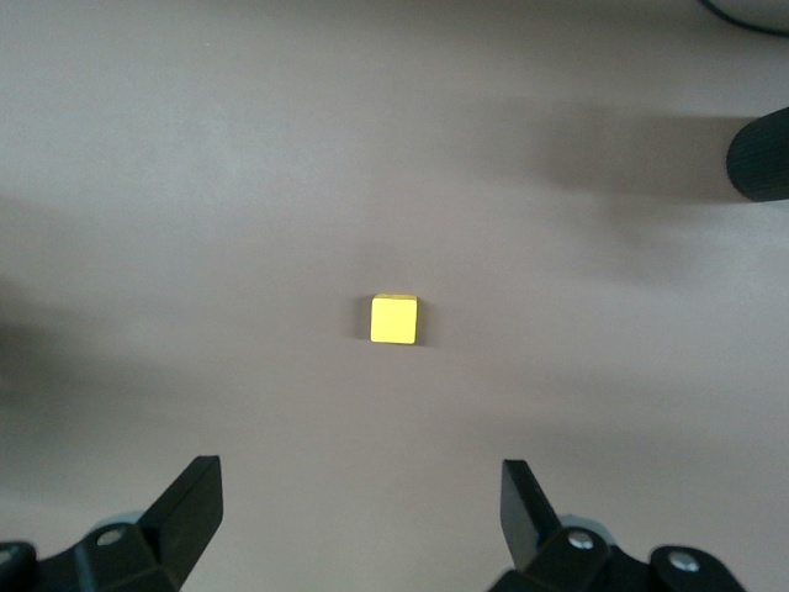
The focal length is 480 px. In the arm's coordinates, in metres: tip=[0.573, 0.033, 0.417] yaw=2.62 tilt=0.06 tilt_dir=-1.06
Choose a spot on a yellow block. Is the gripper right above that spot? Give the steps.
Yellow block: pixel (392, 320)
Spot straight below the gripper: (402, 322)
Offset right in the picture ≈ -0.011 m
Offset up in the picture ≈ 0.004 m
Picture right, in the arm's axes = (cos(yaw), sin(yaw)) = (cos(2.62), sin(2.62)) = (-0.867, 0.498)
Picture up, in the arm's axes = (-sin(yaw), cos(yaw)) = (-0.498, -0.867)
Move = offset right × picture right + offset up × picture up = -0.011 × (-0.867, 0.498) + 0.004 × (-0.498, -0.867) = (0.008, -0.009) m
Goal = tip + move = (0.573, 0.033) + (0.008, -0.009) = (0.581, 0.024) m
Length of the move = √(0.008² + (-0.009)²) = 0.012 m
Lined up (within 0.02 m)? 0.012 < 0.02, so yes
